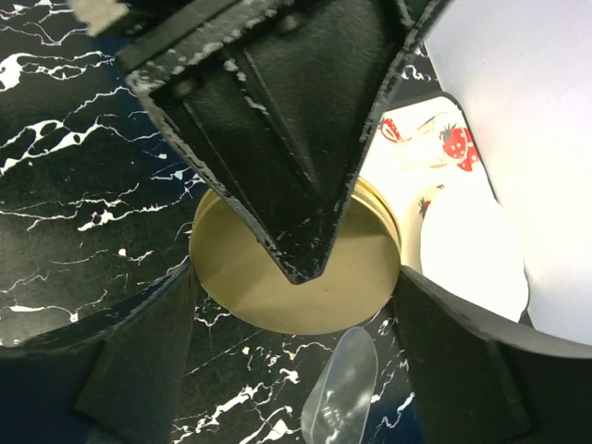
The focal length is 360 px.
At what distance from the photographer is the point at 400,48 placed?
0.084m

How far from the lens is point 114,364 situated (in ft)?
0.279

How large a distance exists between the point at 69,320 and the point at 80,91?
7.20 inches

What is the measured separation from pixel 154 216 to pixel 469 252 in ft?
1.293

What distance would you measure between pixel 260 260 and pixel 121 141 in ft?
0.756

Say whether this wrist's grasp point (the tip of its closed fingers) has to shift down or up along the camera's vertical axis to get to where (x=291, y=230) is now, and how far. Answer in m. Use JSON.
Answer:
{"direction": "up", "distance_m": 0.018}

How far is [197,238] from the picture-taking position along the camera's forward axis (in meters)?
0.133

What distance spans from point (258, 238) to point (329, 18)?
0.214 feet

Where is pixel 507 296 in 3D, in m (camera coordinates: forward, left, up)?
(0.487, -0.281, -0.096)

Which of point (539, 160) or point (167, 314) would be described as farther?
point (539, 160)

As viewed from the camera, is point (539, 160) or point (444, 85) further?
point (444, 85)

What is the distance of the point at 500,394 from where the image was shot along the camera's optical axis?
0.072m

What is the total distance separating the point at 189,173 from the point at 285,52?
0.261 metres

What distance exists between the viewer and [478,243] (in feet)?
1.617

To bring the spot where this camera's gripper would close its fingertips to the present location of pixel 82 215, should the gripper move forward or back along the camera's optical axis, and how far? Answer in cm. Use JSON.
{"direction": "forward", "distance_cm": 13.0}

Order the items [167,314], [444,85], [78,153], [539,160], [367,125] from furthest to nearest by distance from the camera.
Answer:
1. [444,85]
2. [539,160]
3. [78,153]
4. [167,314]
5. [367,125]

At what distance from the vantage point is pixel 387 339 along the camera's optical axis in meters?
0.416

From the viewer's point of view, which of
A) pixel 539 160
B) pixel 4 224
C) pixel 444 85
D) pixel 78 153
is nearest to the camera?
pixel 4 224

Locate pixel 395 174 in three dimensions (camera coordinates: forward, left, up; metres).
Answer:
(0.461, -0.122, 0.066)

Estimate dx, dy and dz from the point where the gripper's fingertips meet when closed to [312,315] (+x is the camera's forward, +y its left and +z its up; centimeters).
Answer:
(0.5, -0.7, -1.9)

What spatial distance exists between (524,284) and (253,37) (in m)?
0.601

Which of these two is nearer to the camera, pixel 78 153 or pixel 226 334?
pixel 78 153

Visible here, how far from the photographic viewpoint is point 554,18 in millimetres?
428

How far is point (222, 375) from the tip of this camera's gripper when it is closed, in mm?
208

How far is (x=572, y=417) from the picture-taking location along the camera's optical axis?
57 millimetres

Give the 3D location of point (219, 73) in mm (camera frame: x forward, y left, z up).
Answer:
(87, 19, 37)

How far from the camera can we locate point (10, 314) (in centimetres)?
24.7
